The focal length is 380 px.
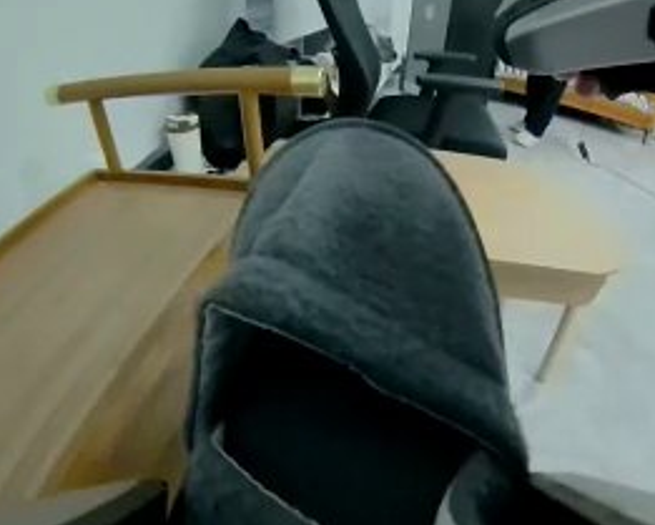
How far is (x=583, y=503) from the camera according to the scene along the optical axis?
0.071m

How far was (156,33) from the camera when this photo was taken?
82.1 cm

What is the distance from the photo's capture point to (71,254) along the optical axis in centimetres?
37.4

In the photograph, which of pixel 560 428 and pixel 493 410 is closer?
pixel 493 410

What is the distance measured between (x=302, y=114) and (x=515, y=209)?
0.676 metres

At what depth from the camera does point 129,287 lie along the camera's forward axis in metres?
0.332

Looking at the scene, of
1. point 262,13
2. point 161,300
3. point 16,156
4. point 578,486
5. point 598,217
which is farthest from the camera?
point 262,13

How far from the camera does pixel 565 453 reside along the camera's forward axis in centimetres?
81.7

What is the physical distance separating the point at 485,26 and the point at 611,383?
1822mm

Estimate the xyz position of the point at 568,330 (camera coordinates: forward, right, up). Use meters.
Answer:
(0.872, 0.631, -0.172)

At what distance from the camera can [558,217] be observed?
2.740ft

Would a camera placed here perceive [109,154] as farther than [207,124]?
No

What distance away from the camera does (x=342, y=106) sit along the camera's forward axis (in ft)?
3.717

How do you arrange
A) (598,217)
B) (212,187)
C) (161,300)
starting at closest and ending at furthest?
(161,300)
(212,187)
(598,217)

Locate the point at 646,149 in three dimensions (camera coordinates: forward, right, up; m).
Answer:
(2.676, 2.797, 1.052)

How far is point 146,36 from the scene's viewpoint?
0.786 metres

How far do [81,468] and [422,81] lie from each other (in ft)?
3.488

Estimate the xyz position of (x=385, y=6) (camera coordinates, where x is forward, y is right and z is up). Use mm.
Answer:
(2446, 398, 1857)

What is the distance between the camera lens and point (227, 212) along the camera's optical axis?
0.417 meters

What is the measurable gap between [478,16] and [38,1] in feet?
6.440

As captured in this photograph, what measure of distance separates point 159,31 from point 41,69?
0.384 metres

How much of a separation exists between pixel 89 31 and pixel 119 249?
56.0cm

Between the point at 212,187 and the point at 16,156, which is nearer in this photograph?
the point at 212,187
